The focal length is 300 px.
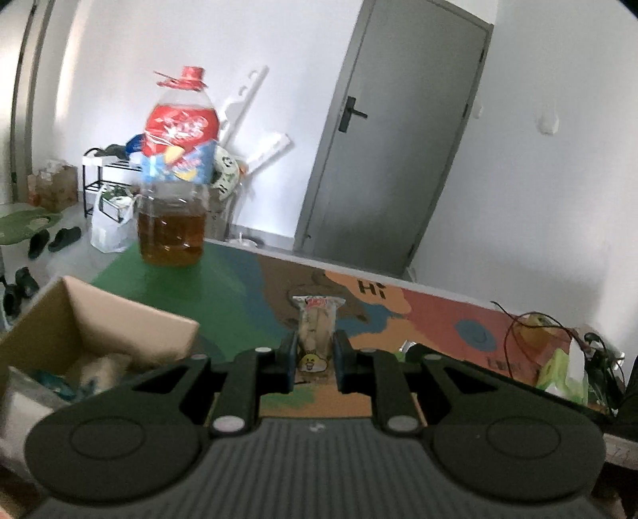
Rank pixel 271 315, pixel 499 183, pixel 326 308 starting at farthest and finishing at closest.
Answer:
pixel 499 183 > pixel 271 315 > pixel 326 308

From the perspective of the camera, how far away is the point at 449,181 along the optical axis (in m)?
1.75

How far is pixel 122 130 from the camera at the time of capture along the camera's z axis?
5.199ft

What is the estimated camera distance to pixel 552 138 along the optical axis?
84.7 cm

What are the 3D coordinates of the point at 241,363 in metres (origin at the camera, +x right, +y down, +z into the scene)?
(-0.026, 0.033, 0.095)

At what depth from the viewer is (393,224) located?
1964mm

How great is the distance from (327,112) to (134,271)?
1.56 meters

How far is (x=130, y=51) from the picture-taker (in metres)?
1.29

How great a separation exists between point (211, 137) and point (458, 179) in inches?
66.06

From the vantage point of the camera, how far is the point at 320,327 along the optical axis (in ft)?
0.50

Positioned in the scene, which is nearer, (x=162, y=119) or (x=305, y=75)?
(x=162, y=119)

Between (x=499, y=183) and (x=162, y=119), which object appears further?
(x=499, y=183)

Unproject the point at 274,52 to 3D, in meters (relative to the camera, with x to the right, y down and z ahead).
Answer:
(-0.244, -1.258, 1.400)

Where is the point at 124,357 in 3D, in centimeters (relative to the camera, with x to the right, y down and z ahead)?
(-17.8, 8.5, 22.5)

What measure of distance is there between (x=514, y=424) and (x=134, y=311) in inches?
9.89

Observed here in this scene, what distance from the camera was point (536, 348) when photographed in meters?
0.48

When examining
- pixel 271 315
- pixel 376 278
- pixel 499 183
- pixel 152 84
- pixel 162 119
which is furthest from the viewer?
pixel 152 84

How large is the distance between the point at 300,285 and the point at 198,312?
0.17 m

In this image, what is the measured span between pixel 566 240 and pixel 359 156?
4.236 feet

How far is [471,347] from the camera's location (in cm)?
44.2

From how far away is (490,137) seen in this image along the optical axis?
52.06 inches

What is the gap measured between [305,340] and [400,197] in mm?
1874

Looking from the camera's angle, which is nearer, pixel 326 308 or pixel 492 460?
pixel 492 460
